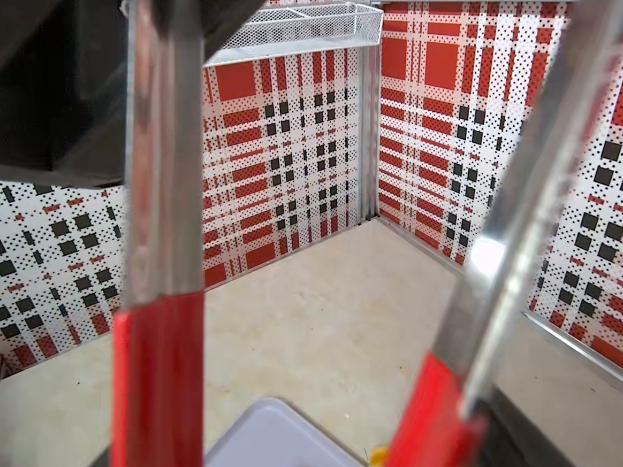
Along the camera's viewing axis, pixel (0,357) is 605 millimetres out.
Weighing pixel (29,224) against pixel (270,160) for camera distance, the nearer is pixel (29,224).
The range from the camera to pixel (236,344) is 583 millimetres.
The depth of pixel (596,175) is 460 millimetres.
Seen from the camera, pixel (363,278) lies at a depth of 680 millimetres.
